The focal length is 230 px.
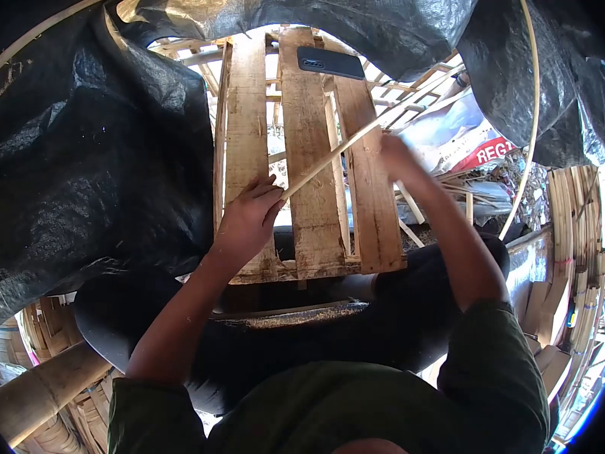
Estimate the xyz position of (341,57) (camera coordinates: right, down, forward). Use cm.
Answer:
(10.1, -39.8, 43.7)

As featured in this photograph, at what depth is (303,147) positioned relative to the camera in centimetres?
41.1

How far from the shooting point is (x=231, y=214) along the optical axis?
0.312 meters

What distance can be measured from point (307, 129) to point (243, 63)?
0.719 ft

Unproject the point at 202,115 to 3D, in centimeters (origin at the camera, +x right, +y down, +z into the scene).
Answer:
(-23.9, -27.0, 47.5)

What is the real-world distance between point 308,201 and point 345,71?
1.050ft

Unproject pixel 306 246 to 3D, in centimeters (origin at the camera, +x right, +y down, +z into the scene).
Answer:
(0.6, 3.2, 38.5)

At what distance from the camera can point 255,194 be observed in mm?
333

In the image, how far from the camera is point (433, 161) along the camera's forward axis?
77.5cm

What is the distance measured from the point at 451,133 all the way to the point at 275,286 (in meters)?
0.789

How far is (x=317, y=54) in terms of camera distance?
420mm

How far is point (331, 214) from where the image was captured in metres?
0.405

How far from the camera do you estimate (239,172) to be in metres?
0.381

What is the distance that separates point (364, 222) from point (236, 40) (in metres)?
0.514

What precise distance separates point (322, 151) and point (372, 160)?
0.102m

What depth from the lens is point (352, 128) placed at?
0.425 m

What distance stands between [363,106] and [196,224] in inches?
23.30

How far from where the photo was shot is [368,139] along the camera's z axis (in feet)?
1.424
